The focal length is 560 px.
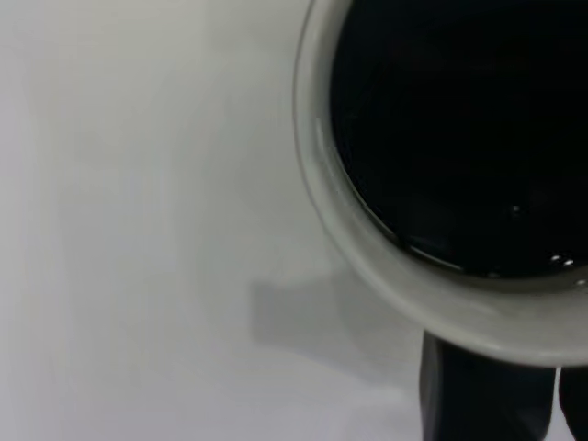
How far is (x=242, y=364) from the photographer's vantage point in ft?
0.745

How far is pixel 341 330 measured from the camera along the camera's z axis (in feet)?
0.707

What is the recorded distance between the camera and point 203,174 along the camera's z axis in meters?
0.210

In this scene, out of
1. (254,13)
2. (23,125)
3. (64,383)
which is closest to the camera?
(254,13)

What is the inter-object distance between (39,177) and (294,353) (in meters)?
0.121

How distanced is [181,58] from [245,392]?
0.132 m

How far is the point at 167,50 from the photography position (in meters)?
0.200

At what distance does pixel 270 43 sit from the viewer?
0.633 feet

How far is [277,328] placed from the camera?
8.67 inches

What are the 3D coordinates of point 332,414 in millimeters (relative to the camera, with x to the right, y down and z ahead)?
(13, 75, 225)

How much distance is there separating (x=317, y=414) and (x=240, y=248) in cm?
7.4

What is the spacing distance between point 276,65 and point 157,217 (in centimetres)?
7.4

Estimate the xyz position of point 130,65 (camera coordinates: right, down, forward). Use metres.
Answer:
(-0.061, -0.058, 0.204)

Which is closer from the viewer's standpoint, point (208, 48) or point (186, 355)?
point (208, 48)

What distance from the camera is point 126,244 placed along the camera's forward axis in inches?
8.79

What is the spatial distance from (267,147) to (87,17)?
79 mm

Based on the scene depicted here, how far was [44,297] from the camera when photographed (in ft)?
0.776

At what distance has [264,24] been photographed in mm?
192

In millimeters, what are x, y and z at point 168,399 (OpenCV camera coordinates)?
(-55, 72, 238)

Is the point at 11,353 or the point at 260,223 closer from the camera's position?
the point at 260,223

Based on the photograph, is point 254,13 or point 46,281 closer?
point 254,13

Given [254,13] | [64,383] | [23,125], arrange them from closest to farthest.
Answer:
[254,13] < [23,125] < [64,383]
